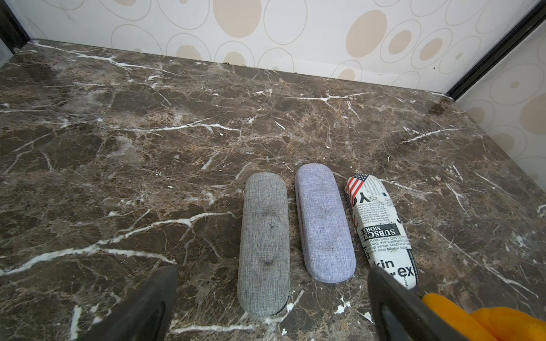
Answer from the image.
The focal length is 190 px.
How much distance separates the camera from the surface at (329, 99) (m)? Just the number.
0.475
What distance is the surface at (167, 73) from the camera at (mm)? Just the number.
401
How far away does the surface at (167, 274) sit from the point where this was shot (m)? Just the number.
0.088
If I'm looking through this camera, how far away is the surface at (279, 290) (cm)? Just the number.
20.4
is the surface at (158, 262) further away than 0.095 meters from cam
yes
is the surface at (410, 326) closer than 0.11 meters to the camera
yes
